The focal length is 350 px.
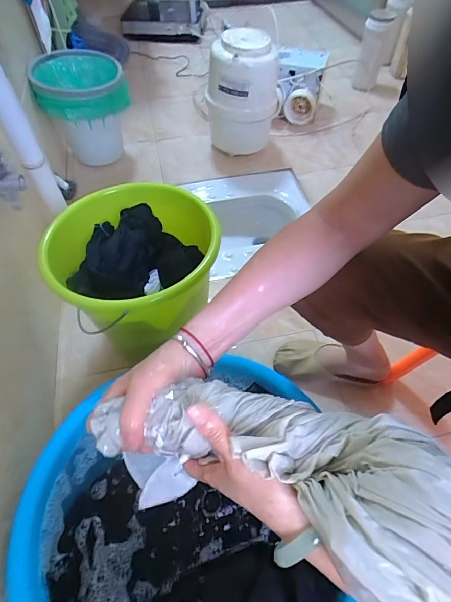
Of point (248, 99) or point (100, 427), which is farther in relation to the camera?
point (248, 99)

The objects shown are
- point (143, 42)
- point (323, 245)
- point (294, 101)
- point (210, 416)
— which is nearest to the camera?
point (210, 416)

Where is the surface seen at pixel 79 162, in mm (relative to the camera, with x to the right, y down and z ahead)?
(-498, -472, 1210)

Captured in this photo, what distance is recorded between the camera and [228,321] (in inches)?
14.76

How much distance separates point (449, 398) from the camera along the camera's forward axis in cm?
54.8

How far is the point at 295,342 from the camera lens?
831 millimetres

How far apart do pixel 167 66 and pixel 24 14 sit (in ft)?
2.955

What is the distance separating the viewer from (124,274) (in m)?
0.646

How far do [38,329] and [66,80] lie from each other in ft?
2.427

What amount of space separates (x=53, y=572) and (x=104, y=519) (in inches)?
3.35

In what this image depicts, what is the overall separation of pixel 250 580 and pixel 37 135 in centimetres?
121.8

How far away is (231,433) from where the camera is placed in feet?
0.976

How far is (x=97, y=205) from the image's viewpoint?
0.714 m

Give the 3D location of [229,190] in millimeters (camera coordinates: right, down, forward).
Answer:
(13, -368, 1173)

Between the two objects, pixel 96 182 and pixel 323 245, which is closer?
pixel 323 245

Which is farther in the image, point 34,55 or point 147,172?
point 147,172

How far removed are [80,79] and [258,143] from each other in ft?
1.914

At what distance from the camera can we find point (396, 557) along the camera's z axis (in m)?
0.197

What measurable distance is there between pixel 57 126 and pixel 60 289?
0.730 meters

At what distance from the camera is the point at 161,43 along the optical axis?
5.513 feet

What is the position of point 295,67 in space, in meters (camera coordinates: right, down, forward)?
(0.254, -0.846, 1.261)

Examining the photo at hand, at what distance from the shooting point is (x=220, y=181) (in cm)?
118.7

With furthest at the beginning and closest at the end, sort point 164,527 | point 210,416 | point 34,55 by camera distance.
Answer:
point 34,55 > point 164,527 > point 210,416
